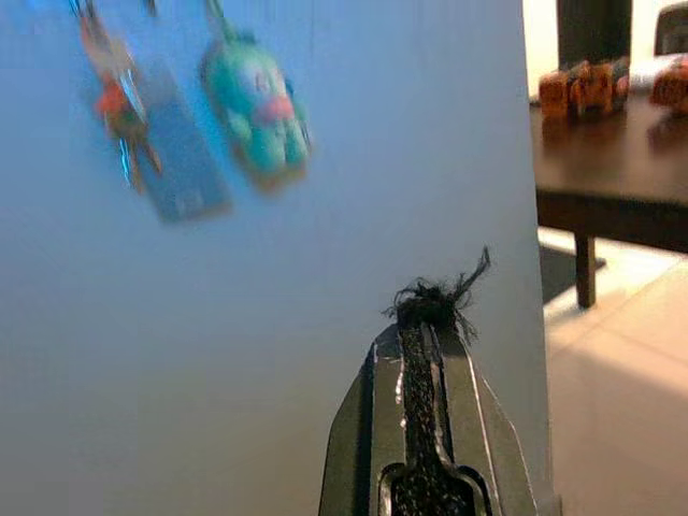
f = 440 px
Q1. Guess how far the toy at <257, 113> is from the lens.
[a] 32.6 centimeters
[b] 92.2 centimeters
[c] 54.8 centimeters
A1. a

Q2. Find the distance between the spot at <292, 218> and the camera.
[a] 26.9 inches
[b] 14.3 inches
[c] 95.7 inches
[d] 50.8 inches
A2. b

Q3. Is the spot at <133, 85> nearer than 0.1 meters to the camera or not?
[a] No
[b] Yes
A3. a

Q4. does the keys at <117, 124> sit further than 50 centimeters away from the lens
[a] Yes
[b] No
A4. b

